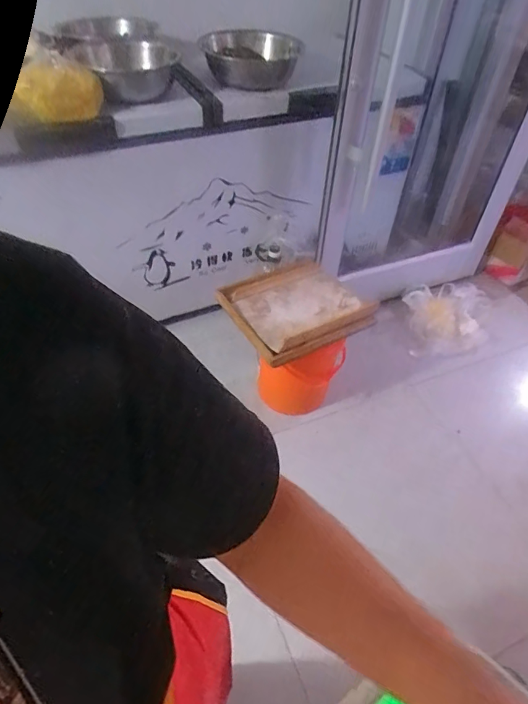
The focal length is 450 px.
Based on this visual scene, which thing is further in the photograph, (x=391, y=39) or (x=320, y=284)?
(x=320, y=284)

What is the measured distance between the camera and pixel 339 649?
328 mm

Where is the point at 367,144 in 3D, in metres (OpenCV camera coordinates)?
(0.274, -0.549, 1.181)

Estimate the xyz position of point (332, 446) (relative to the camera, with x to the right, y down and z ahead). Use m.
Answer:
(0.224, 0.309, 1.454)

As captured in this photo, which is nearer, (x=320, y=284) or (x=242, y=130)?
(x=242, y=130)

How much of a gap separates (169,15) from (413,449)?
4.646 ft

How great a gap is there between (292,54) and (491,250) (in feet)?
4.492

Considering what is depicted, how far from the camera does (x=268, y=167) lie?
4.483 feet

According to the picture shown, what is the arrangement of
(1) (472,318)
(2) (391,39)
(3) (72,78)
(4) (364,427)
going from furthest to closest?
(1) (472,318) → (4) (364,427) → (3) (72,78) → (2) (391,39)

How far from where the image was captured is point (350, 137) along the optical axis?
1.192 m

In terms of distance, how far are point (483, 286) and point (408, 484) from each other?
38.51 inches

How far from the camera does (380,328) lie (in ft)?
5.606

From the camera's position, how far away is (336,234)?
1.487 meters

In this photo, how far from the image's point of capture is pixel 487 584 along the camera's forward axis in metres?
1.211

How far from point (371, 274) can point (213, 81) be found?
3.236ft

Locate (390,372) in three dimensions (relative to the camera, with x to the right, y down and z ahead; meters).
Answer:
(0.464, 0.076, 1.640)

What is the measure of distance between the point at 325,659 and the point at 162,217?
1.268 metres

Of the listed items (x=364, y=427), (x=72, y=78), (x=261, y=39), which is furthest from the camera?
(x=364, y=427)

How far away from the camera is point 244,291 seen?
4.415 ft

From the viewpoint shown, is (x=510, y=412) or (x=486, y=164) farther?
(x=486, y=164)

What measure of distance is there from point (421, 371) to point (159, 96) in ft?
4.008

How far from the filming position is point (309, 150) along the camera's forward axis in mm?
1304

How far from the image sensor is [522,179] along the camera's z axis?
6.901 feet
